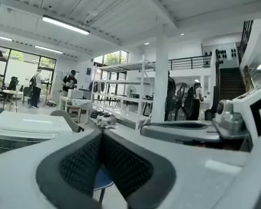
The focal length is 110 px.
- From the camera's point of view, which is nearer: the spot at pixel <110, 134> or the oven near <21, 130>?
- The spot at pixel <110, 134>.
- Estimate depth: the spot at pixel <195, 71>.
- The depth is 6.5 meters.
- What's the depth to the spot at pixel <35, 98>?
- Depth: 3.7 meters.
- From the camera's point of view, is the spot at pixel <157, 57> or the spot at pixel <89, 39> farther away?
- Looks like the spot at pixel <89, 39>.
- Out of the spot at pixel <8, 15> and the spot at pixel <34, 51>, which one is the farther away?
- The spot at pixel <34, 51> is deeper.
